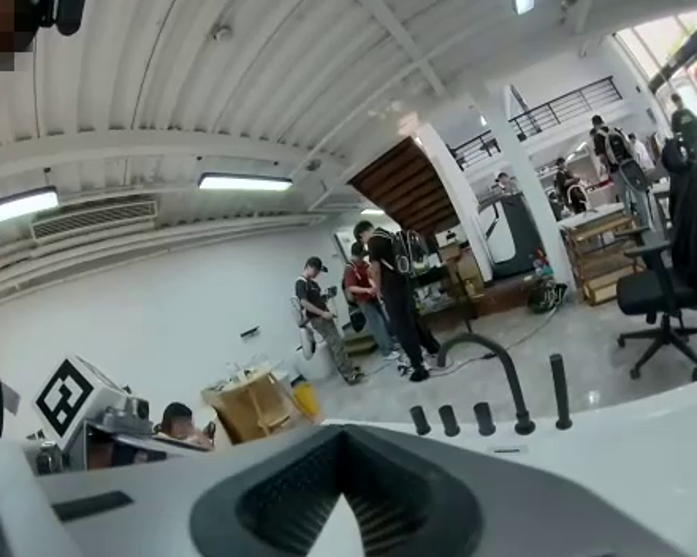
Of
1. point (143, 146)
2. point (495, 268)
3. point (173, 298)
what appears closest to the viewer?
point (143, 146)

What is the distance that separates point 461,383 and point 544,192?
2.021 m

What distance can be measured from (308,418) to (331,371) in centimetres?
105.2

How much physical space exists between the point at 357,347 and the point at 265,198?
236.6 cm

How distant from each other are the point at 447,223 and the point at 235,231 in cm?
296.0

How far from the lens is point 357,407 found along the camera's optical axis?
1792 millimetres

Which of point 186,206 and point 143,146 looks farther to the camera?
point 186,206

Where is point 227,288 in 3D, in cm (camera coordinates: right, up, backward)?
(-152.6, -10.9, -280.7)

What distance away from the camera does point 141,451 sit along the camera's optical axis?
0.367 feet

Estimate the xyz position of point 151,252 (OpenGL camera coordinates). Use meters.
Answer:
(-2.162, 0.338, -2.186)

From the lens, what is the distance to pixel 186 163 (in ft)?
5.904

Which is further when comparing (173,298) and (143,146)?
(173,298)

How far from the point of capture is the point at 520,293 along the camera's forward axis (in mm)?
2248

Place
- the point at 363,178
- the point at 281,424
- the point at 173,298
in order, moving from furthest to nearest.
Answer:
the point at 363,178 → the point at 173,298 → the point at 281,424

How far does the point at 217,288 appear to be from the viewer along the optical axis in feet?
8.915

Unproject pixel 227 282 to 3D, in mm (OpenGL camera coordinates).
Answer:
(-1539, -29, -2836)

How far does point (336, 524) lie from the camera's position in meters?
0.562

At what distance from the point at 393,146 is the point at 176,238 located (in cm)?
279.2

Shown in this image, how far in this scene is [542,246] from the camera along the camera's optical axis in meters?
2.331

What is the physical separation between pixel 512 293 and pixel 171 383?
3722 millimetres

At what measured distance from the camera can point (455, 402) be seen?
4.350 ft

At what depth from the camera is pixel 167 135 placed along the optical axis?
53.30 inches

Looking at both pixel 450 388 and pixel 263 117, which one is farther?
pixel 263 117
